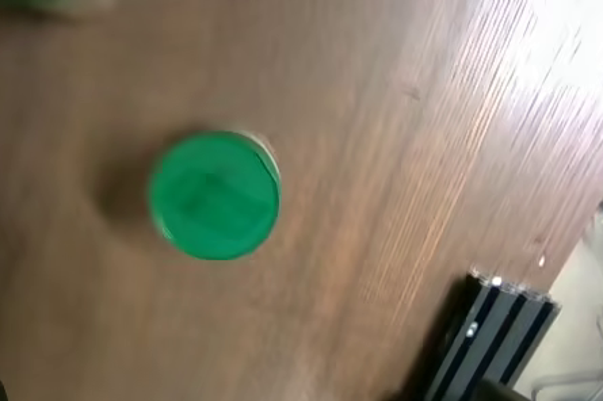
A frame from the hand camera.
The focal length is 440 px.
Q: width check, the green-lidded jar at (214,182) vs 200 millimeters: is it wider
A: no
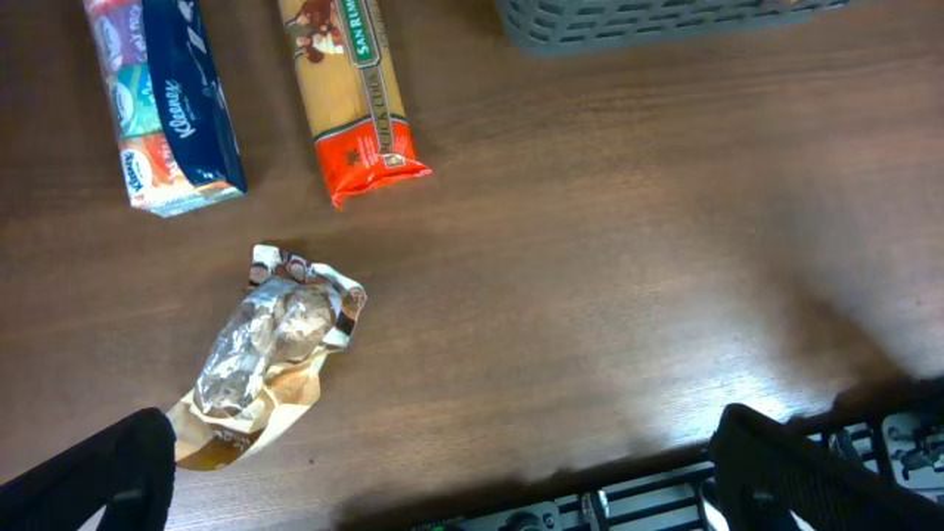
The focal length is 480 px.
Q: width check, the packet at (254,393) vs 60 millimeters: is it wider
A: yes
